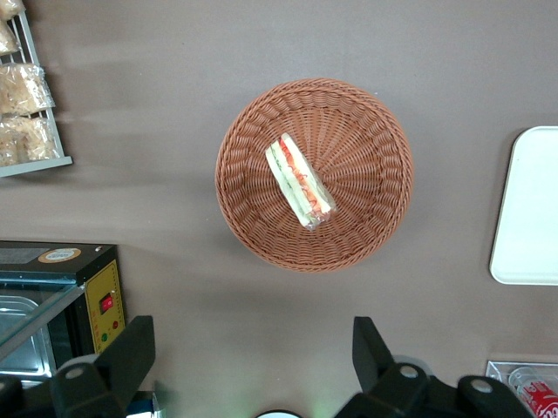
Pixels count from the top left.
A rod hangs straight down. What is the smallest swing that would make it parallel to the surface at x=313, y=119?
86°.

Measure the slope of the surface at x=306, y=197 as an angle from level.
42°.

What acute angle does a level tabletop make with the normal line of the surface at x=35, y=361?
86°.

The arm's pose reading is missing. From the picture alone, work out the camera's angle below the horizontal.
74°.

